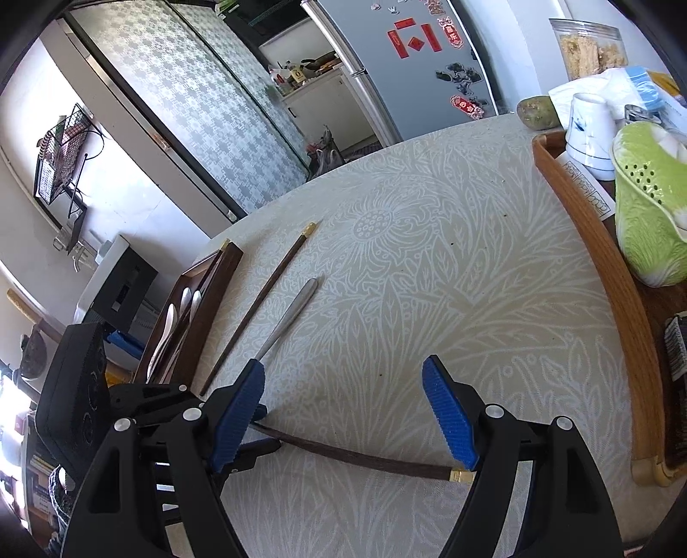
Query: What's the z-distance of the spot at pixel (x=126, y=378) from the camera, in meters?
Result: 0.924 meters.
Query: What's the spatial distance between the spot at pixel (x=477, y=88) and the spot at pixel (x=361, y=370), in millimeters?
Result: 884 millimeters.
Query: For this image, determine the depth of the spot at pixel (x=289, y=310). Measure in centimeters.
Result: 24.6 centimeters.
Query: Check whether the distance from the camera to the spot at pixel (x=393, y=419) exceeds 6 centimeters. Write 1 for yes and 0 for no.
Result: 1
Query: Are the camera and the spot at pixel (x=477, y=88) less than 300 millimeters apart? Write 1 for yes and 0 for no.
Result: 0
